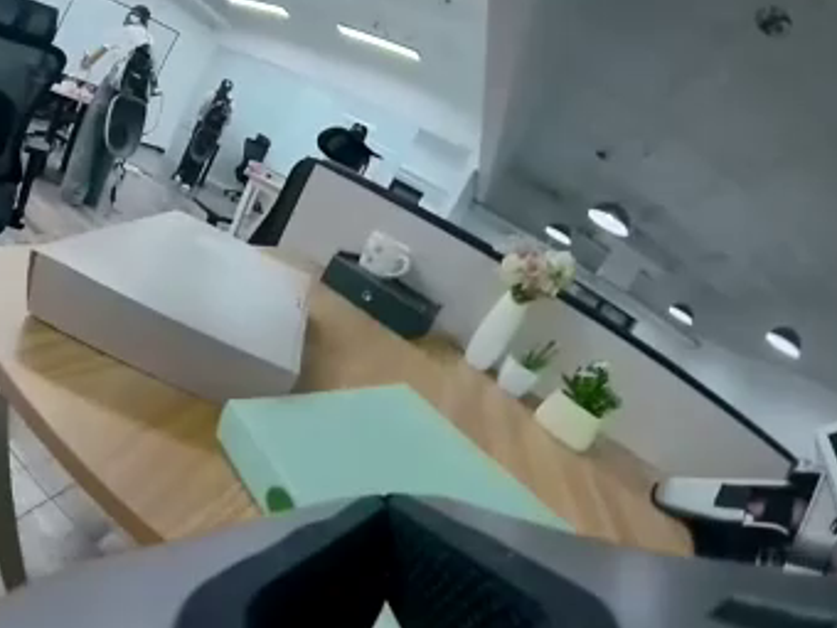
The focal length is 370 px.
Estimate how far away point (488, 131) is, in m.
3.382
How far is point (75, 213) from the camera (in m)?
2.163
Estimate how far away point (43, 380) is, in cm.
20.4
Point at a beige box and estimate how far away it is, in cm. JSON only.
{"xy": [178, 301], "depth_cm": 28.7}
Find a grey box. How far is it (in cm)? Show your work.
Pixel: (409, 314)
Opposite edges: (330, 264), (429, 326)
Size in pixels = √((429 − 330)² + (326 − 264)²) = 117 px
Real size ≈ 25.0 cm
Depth = focal length × real size / size in pixels = 370 × 25.0 / 117 = 79.1 cm
